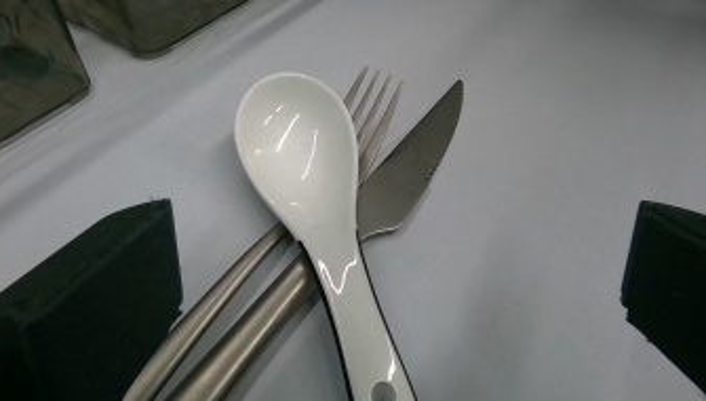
**Question:** For this image, determine the depth of the surface at (81, 385). (in millimeters)
**Answer:** The surface at (81, 385) sits about 63 millimetres away.

**Question:** Could you check if the surface at (55, 72) is closer to the camera than 280 millimetres? Reply YES or NO.
**Answer:** YES

**Question:** Check: the surface at (175, 186) nearer than 80 millimetres to camera? Reply YES or NO.
**Answer:** NO

**Question:** i need the depth for the surface at (81, 68)
(in millimeters)
**Answer:** Somewhere near 186 millimetres.

